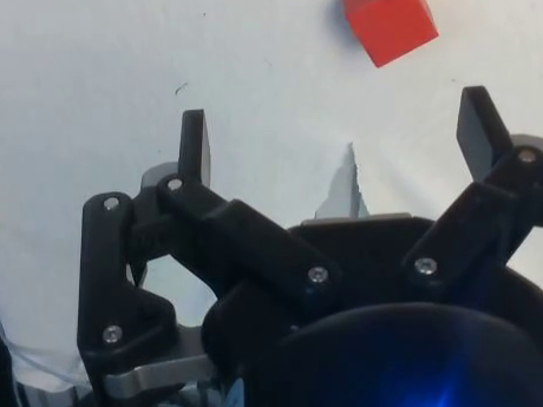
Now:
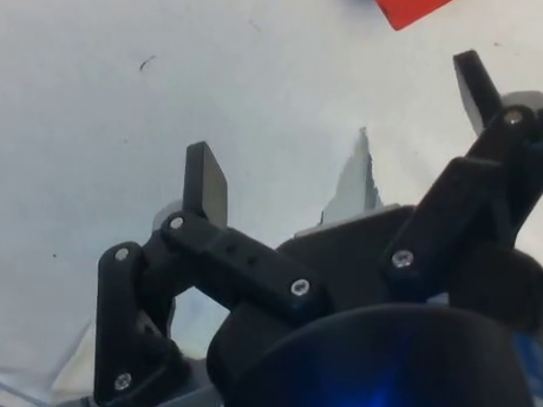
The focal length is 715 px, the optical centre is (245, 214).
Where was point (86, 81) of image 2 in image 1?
[131, 102]
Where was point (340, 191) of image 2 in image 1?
[331, 195]
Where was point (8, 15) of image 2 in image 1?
[74, 49]
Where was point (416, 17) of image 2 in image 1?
[392, 58]
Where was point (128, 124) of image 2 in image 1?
[161, 137]
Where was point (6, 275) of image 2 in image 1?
[47, 264]
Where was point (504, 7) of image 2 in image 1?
[459, 52]
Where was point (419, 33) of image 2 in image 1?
[395, 70]
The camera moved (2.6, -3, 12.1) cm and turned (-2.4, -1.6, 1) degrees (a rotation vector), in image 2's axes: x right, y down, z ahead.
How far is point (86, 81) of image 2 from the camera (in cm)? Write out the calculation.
In image 1: (131, 102)
Lens distortion: small
With the camera's turn undone = (131, 102) rotated by (2.4, 1.6, -1) degrees = (148, 73)
Parallax in x = 148 - 86 = 62 px
Pixels from centre = 148 - 245 = -97 px
Depth = (focal length * move right - pixels from centre * move ahead) / parallax = (715 * 2.6 - (-97) * 12.1) / 62 = (1859 - (-1173.7)) / 62 = 3032.7 / 62 = 48.9 cm
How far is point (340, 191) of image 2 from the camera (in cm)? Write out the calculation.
In image 1: (331, 195)
Lens distortion: small
With the camera's turn undone = (331, 195) rotated by (2.4, 1.6, -1) degrees = (351, 163)
Parallax in y = 163 - 191 = -28 px
Pixels from centre = 163 - 214 = -51 px
Depth = (focal length * move down - pixels from centre * move ahead) / parallax = (715 * (-3) - (-51) * 12.1) / (-28) = (-2145 - (-617.1)) / (-28) = -1527.9 / (-28) = 54.6 cm
